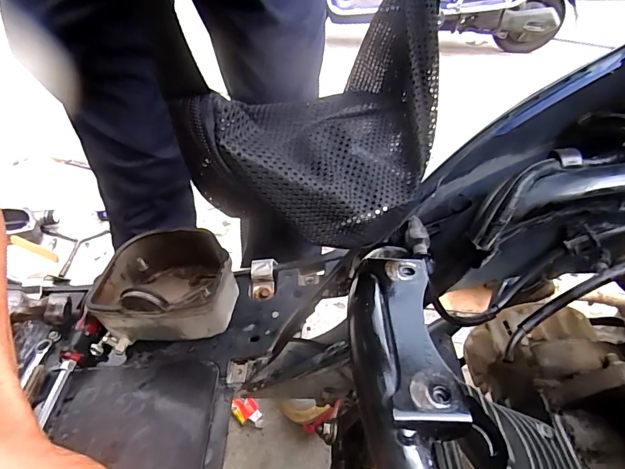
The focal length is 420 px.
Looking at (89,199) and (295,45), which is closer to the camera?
(295,45)

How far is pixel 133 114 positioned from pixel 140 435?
1.028 feet

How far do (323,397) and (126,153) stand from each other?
0.365 metres

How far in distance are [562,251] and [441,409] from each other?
0.790ft

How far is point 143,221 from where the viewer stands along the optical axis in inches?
20.42

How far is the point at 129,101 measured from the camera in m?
0.433

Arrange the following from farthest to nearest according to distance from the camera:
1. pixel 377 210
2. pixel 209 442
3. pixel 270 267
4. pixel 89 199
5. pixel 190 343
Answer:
pixel 89 199 → pixel 270 267 → pixel 190 343 → pixel 209 442 → pixel 377 210

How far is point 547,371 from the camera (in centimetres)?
38.2

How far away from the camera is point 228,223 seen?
1.174 meters

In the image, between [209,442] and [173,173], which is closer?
[209,442]

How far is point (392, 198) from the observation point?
0.783ft

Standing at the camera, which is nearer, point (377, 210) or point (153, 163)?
point (377, 210)

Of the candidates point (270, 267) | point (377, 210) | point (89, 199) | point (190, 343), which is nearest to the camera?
point (377, 210)

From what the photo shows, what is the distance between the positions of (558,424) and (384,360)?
236mm

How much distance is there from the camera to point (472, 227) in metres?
0.358

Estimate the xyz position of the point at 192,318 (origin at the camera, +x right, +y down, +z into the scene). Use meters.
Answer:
(-0.109, 0.076, 0.379)

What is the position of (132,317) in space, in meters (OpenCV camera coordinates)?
(-0.166, 0.076, 0.384)

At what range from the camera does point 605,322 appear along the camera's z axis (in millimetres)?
485

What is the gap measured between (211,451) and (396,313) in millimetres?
215

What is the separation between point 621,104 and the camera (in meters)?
0.375

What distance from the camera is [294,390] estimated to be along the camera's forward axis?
51.0cm

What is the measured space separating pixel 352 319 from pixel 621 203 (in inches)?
10.41

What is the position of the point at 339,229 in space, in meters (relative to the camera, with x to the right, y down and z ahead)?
(0.015, -0.003, 0.234)
